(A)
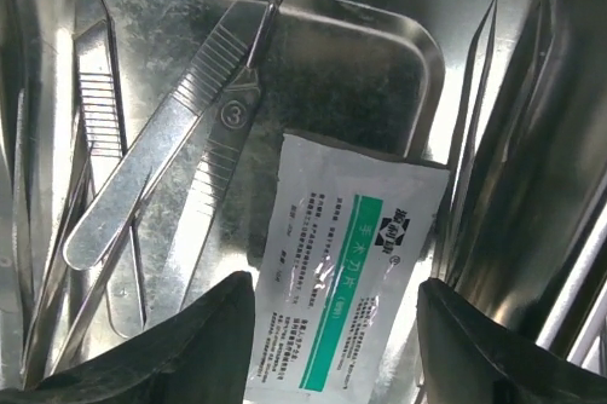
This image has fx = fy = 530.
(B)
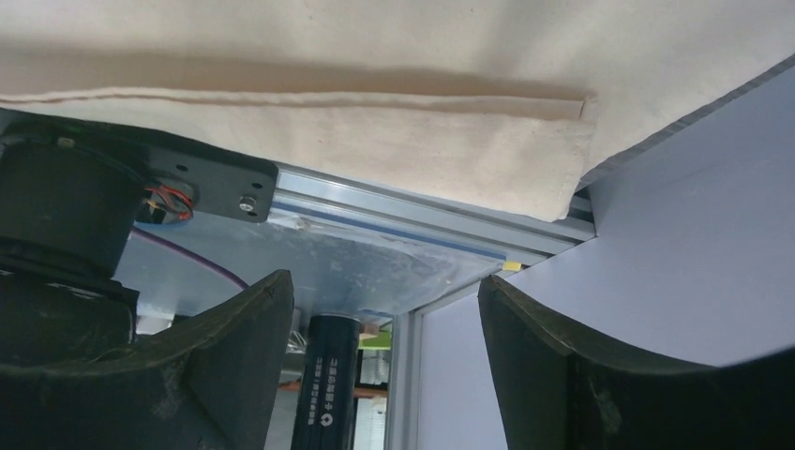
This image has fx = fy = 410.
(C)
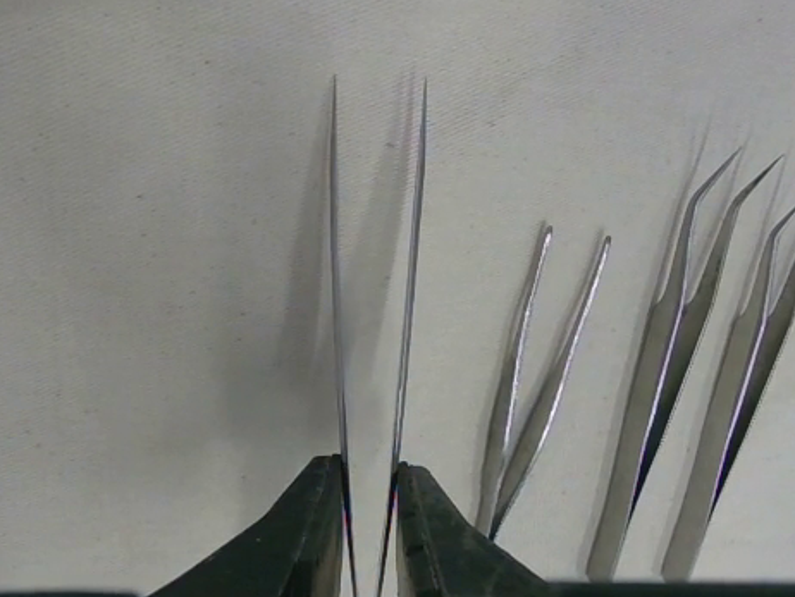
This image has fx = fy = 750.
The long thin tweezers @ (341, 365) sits 1.0 in from the gripper's fingertips.
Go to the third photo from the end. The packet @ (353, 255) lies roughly 0.6 in from the fingertips.
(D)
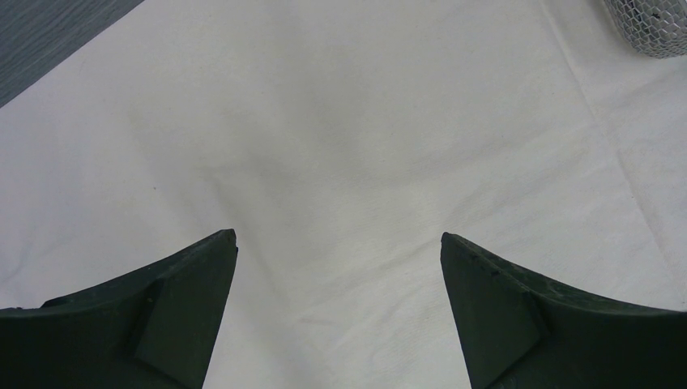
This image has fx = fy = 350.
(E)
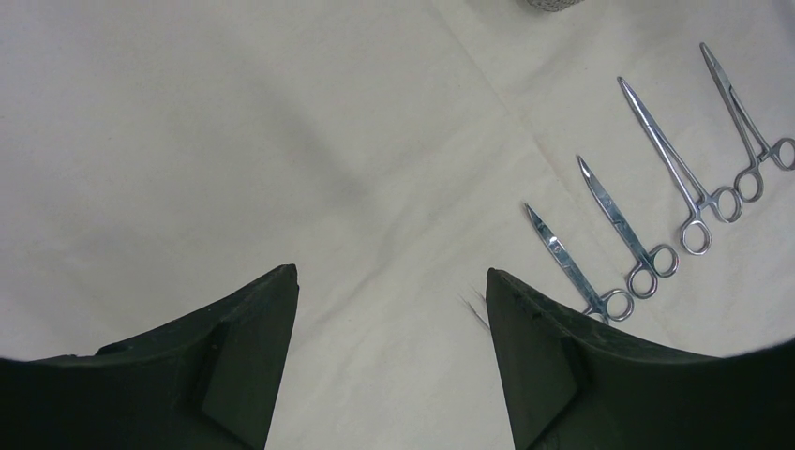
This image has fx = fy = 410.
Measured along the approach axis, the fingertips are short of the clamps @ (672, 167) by 6.4 in.
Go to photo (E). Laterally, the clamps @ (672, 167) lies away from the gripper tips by 8.8 in to the right.
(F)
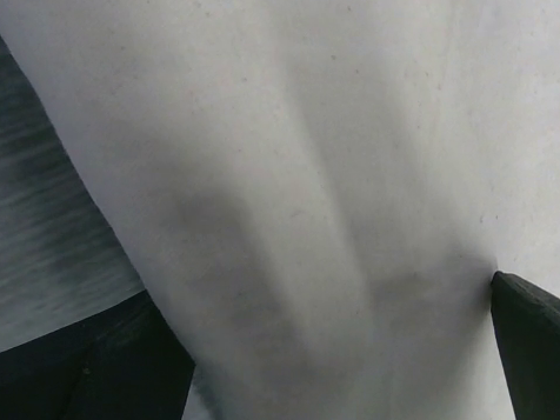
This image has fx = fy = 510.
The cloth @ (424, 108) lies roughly 2.1 in from the fingertips.
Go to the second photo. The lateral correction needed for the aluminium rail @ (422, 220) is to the right.
